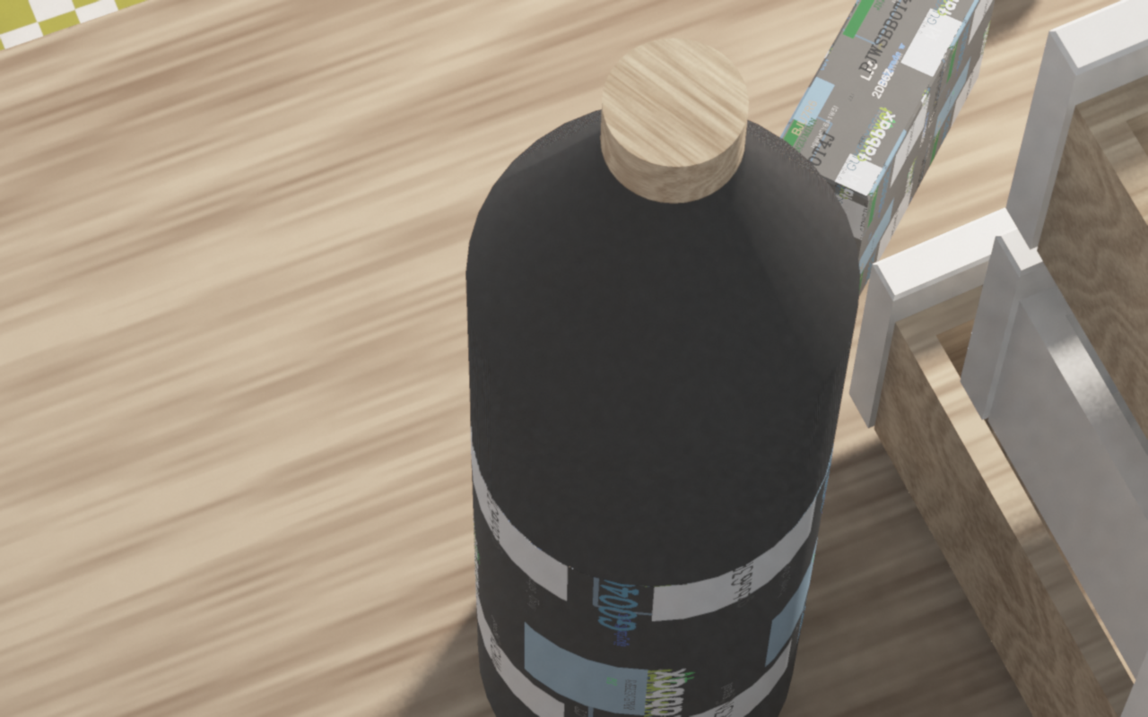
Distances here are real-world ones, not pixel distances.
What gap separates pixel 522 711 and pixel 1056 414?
18.3 cm

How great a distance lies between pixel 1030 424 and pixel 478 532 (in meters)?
0.14

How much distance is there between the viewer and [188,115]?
113.3 cm

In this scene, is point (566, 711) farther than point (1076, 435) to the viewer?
Yes

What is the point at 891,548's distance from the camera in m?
1.08

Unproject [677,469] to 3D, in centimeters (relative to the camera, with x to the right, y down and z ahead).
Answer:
(2.3, 2.4, 84.1)

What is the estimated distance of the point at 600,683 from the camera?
0.97 metres

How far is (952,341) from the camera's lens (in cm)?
102.5

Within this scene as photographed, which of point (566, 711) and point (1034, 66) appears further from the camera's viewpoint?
point (1034, 66)

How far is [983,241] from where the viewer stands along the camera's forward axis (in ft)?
3.31

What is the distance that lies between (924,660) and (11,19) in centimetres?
102.4

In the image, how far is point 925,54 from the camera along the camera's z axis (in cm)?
105.9

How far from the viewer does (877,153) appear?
1.04 meters

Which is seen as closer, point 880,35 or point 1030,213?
point 1030,213

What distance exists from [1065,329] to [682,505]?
0.11 meters

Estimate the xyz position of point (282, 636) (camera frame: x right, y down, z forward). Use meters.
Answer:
(-0.081, 0.077, 1.062)

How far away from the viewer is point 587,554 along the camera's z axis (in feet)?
2.93

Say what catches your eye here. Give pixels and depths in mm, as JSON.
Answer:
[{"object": "bottle", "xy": [653, 400], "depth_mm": 824}]
